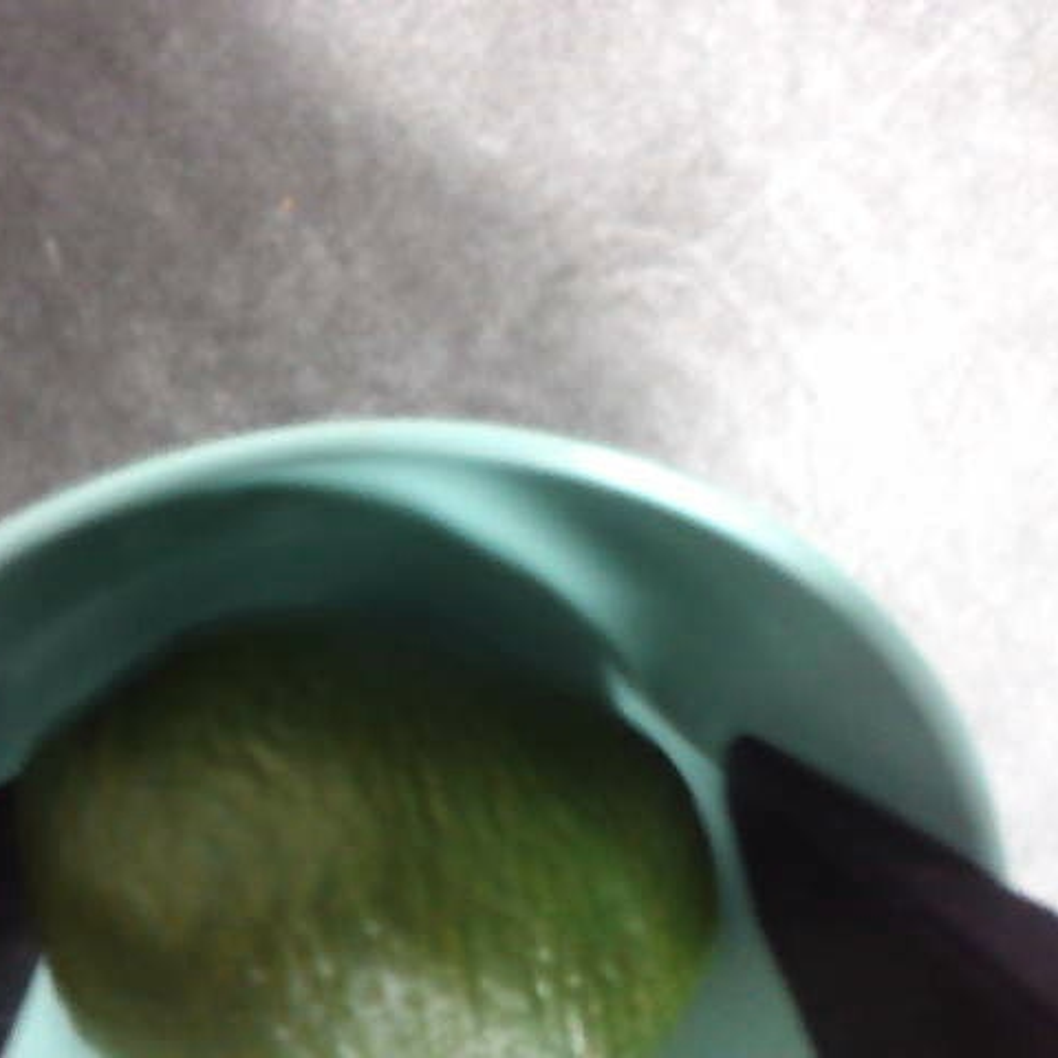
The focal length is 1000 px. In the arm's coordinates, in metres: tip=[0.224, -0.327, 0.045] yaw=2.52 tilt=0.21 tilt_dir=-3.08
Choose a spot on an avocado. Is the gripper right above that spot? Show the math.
Avocado: at (360, 847)
Where the gripper would land: (419, 770)
Offset right in the image ≈ -0.011 m
Offset up in the image ≈ 0.007 m (as if seen from straight overhead; perspective puts the point's pixel below the landing spot)
Image right, in the arm's axes = (cos(yaw), sin(yaw)) = (cos(2.52), sin(2.52)) = (-0.813, 0.582)
Image up, in the arm's axes = (-sin(yaw), cos(yaw)) = (-0.582, -0.813)
Move = offset right × image right + offset up × image up = -0.011 × (-0.813, 0.582) + 0.007 × (-0.582, -0.813) = (0.005, -0.012) m
Goal = tip + move = (0.224, -0.327) + (0.005, -0.012) = (0.229, -0.339) m
Distance to move = √(0.005² + (-0.012)²) = 0.013 m
Lined up (within 0.02 m)? 0.013 < 0.02, so yes
